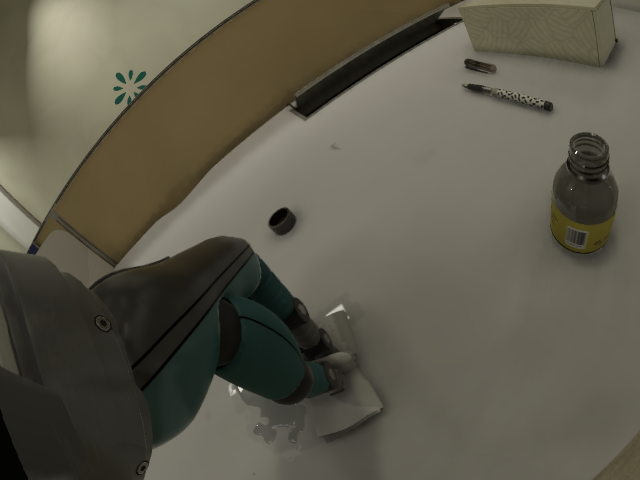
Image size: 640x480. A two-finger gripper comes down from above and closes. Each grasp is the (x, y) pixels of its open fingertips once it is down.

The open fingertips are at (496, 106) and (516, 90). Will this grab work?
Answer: Yes

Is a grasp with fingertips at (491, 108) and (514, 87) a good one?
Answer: Yes

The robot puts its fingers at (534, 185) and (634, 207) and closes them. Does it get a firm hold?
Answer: Yes

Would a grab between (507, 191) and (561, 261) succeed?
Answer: No

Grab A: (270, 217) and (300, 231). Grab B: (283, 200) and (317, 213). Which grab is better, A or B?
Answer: A

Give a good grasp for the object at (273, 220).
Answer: [[267, 240], [301, 207]]

